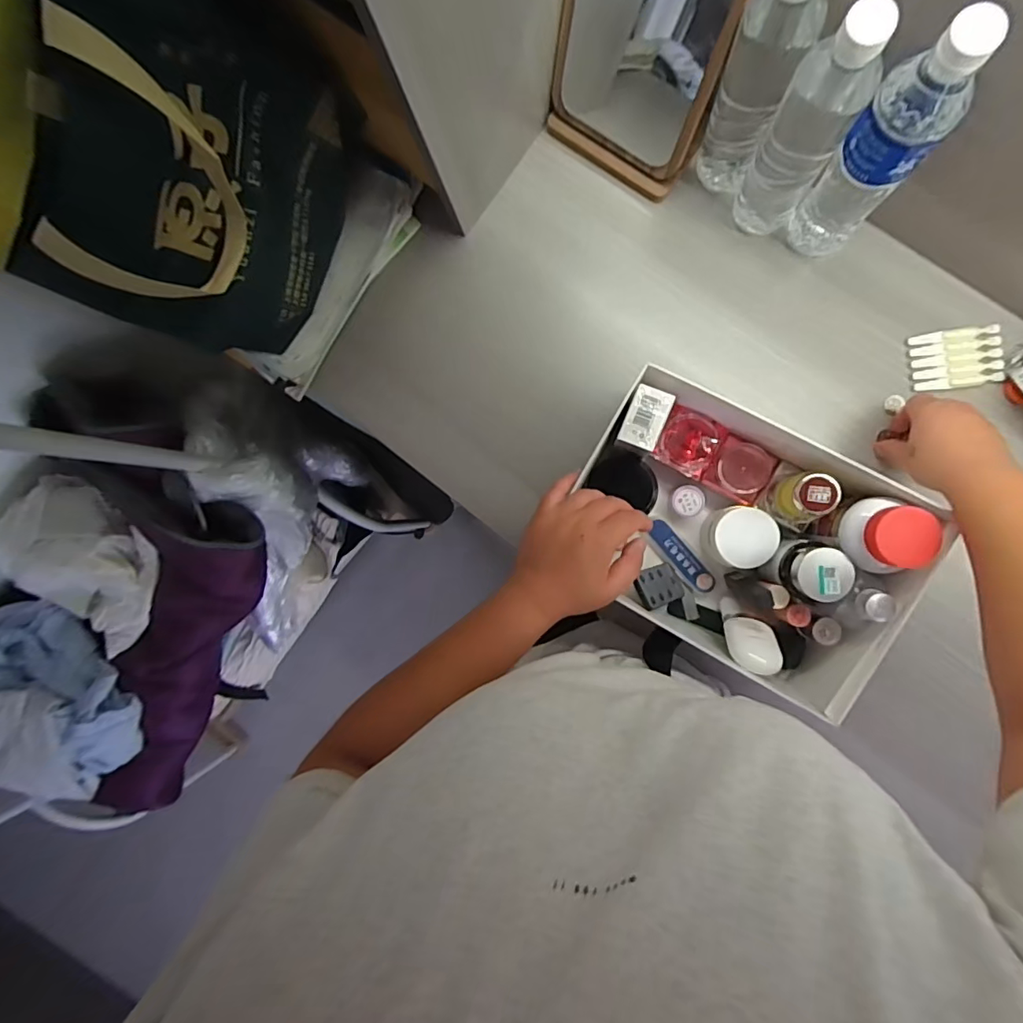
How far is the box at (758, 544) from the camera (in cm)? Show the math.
Edges: (594, 450), (904, 629)
Physical span ≈ 34.7 cm
Span in the image = √((904 - 594)² + (629 - 450)²) = 358 px
Focal length ≈ 510 px
Distance from the camera = focal length · physical span / span in the image = 510 · 34.7 / 358 = 49.4 cm
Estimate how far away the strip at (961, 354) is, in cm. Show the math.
Edges: (906, 364), (1004, 351)
Physical span ≈ 10.0 cm
Span in the image = √((1004 - 906)² + (364 - 351)²) = 99 px
Distance from the camera = focal length · physical span / span in the image = 510 · 10.0 / 99 = 51.5 cm
